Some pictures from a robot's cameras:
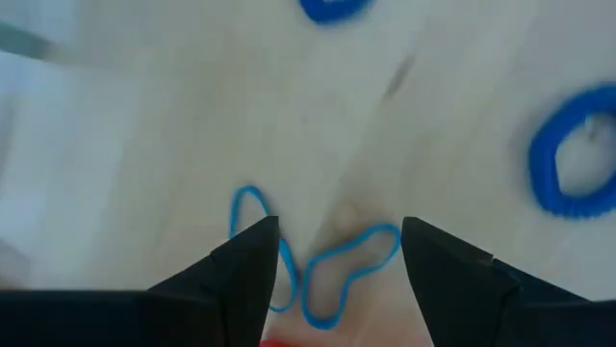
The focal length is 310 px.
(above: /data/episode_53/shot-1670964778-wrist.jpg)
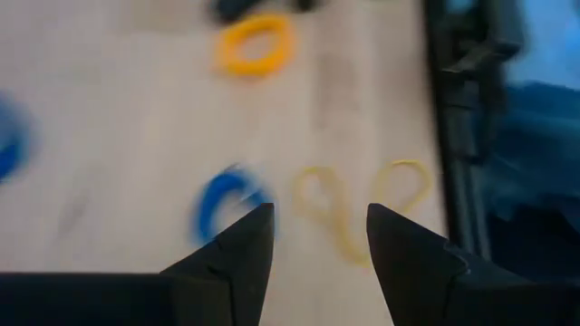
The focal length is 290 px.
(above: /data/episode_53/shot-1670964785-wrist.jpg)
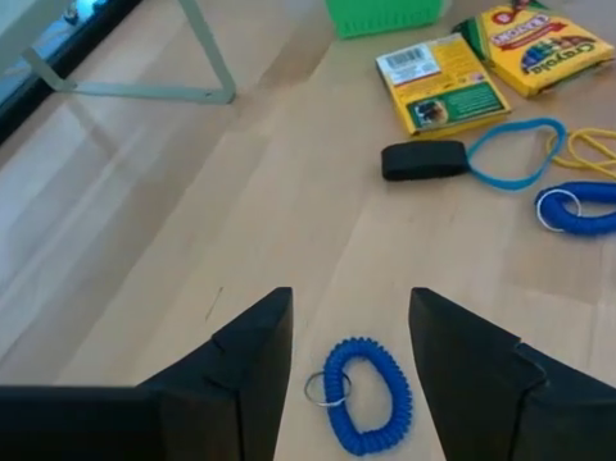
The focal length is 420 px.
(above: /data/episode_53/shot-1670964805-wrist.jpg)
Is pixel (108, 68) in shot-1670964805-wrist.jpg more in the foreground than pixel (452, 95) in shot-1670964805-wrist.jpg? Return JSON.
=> {"estimate": false}
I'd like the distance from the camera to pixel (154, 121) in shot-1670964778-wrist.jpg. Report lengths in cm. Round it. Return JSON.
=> {"estimate_cm": 20}
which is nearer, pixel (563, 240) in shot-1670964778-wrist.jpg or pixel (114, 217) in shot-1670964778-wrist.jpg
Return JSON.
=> {"estimate": "pixel (563, 240) in shot-1670964778-wrist.jpg"}
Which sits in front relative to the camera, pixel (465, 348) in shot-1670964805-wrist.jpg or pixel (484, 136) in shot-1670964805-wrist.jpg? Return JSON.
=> {"estimate": "pixel (465, 348) in shot-1670964805-wrist.jpg"}
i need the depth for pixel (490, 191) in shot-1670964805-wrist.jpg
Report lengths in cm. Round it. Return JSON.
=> {"estimate_cm": 27}
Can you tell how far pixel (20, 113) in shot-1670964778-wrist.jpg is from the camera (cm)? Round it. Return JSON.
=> {"estimate_cm": 22}
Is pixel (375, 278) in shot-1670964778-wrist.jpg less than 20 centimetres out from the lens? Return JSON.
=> {"estimate": true}
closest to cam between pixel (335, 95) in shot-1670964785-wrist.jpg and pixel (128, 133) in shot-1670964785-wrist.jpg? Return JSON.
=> {"estimate": "pixel (128, 133) in shot-1670964785-wrist.jpg"}
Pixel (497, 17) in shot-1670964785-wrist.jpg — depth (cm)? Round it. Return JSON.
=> {"estimate_cm": 19}
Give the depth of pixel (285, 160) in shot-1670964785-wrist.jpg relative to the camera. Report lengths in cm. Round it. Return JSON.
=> {"estimate_cm": 19}
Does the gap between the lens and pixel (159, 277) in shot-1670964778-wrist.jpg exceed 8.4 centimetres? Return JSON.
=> {"estimate": true}
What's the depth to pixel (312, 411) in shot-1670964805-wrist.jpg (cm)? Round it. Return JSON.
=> {"estimate_cm": 22}
